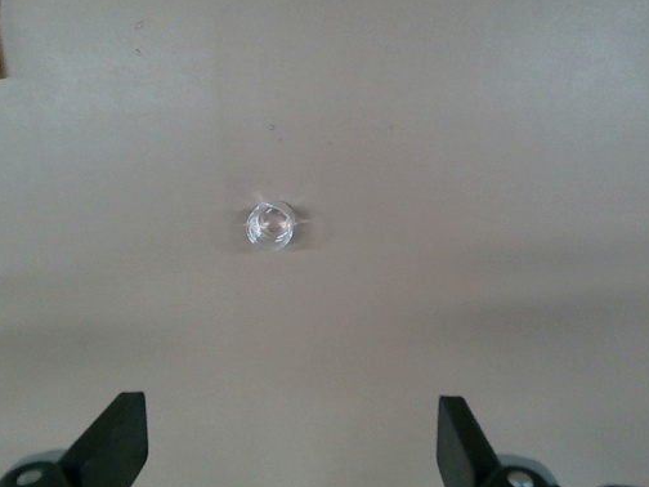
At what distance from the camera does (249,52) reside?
533mm

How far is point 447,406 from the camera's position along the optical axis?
16.5 cm

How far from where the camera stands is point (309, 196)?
56.5 cm

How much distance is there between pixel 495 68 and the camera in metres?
0.531

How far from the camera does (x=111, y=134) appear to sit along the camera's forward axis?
1.823 feet

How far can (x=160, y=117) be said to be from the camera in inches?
21.68

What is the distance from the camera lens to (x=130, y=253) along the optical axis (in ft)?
1.916

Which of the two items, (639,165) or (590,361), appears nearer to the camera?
(639,165)

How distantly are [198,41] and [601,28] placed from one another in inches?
17.11

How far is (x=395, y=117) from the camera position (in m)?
0.544

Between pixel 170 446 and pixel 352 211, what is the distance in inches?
14.73

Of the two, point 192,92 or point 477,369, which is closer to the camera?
point 192,92

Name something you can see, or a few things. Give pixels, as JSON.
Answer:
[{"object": "tiny clear glass cup", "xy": [268, 227]}]

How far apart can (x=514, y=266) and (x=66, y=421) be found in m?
0.581

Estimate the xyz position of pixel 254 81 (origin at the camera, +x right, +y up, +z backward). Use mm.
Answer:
(-77, 177, -540)

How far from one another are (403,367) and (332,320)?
10.4 cm

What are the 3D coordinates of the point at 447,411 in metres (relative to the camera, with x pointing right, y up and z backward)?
(0.038, -0.052, -0.154)
